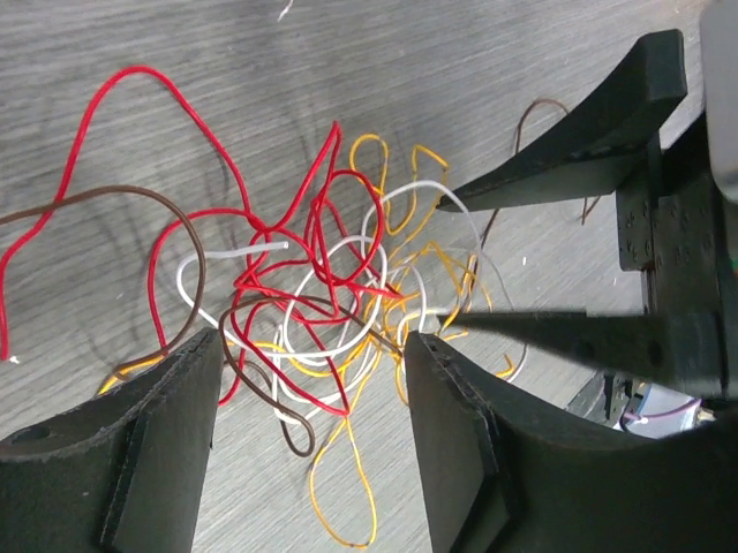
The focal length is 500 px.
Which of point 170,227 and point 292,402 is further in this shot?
point 292,402

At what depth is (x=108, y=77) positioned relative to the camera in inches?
5.74

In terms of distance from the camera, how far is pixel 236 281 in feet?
0.637

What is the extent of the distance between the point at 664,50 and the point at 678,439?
0.471ft

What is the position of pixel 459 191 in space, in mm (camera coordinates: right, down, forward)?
(41, -39, 235)

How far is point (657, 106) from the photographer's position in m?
0.153

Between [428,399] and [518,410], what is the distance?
3.3 cm

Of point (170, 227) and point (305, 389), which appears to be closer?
point (170, 227)

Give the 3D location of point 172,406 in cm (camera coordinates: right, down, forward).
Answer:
(-3.7, 2.5, 9.2)

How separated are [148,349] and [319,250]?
8.3 centimetres

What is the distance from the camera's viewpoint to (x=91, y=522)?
5.9cm

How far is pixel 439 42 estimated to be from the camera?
9.61 inches

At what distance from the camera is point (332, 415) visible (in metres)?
0.258

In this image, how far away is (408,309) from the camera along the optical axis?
279mm

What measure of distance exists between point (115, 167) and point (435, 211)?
0.551ft

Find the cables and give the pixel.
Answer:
(302, 271)

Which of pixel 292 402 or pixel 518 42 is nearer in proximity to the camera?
pixel 292 402

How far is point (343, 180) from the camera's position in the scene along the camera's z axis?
223 mm
